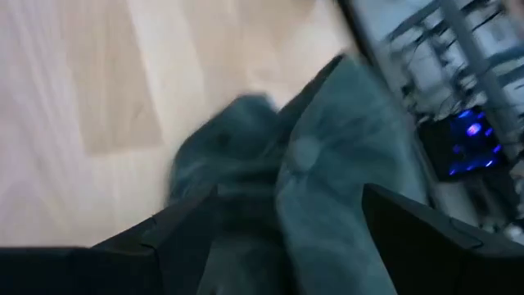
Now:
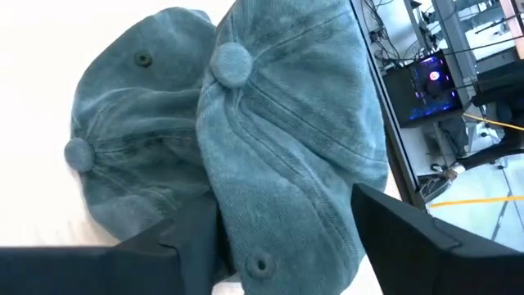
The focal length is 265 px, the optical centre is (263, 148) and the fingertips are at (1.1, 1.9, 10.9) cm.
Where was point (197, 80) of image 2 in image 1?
[263, 152]
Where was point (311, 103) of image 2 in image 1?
[362, 180]
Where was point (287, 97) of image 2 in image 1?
[343, 178]
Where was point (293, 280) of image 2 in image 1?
out of view
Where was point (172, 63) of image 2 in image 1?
[243, 137]
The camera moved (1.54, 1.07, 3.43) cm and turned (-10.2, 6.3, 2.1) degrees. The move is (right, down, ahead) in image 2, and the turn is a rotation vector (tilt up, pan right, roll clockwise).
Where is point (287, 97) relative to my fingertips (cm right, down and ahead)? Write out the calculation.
In image 1: (343, 178)
Lens distortion: small
Corrected for the turn = (343, 178) rotated by (10.2, -6.3, -2.1) degrees = (312, 128)
Disparity in y = 128 − 97 = 31 px
Pixels from centre = 128 − 148 = -20 px
Depth = (focal length × move down − pixels from centre × move ahead) / disparity = (265 × 1.07 − (-20) × 3.43) / 31 = (283.55 − (-68.6)) / 31 = 352.15 / 31 = 11.4 cm
Right of the camera = (x − centre x) × depth / focal length = (287 − 263) × 11.4 / 265 = 1.0 cm
Down from the camera = (y − centre y) × depth / focal length = (97 − 148) × 11.4 / 265 = -2.2 cm
Offset = (right, down, depth) − fingertips = (1.0, -2.2, 11.4) − (1.1, 1.9, 10.9) = (-0.1, -4.1, 0.5) cm
Between the fingers? no
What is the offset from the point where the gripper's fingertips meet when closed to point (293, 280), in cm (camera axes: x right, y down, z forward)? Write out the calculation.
In image 1: out of view, so can't triangulate
Estimated depth ≈ 10.3 cm
Right of the camera = (x − centre x) × depth / focal length = (293 − 263) × 10.3 / 265 = 1.2 cm
Down from the camera = (y − centre y) × depth / focal length = (280 − 148) × 10.3 / 265 = 5.1 cm
Offset = (right, down, depth) − fingertips = (1.2, 5.1, 10.3) − (1.1, 1.9, 10.9) = (0.1, 3.2, -0.6) cm
Between the fingers? no
